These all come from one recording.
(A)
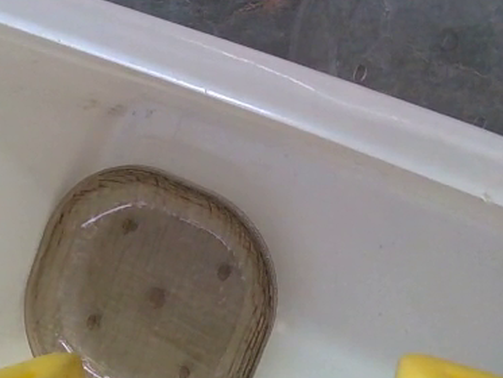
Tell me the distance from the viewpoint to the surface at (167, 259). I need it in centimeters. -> 31.1 centimetres
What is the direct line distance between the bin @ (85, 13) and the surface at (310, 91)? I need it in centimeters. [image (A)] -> 6.2 centimetres
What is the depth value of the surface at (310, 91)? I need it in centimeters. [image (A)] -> 11.6 centimetres
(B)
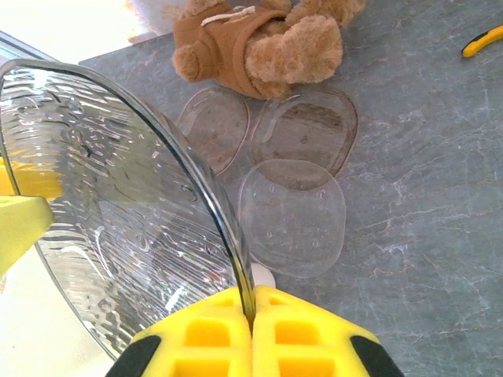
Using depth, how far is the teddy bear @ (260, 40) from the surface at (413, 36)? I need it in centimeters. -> 18.9 centimetres
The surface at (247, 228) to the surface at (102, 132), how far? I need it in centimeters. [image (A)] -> 10.9 centimetres
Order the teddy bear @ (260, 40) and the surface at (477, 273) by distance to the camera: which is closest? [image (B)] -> the surface at (477, 273)
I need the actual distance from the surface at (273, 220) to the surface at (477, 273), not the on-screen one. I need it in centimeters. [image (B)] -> 23.3 centimetres
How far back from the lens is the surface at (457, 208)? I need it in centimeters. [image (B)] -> 32.1 centimetres
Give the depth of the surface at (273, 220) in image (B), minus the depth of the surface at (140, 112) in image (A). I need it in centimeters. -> 10.3 centimetres
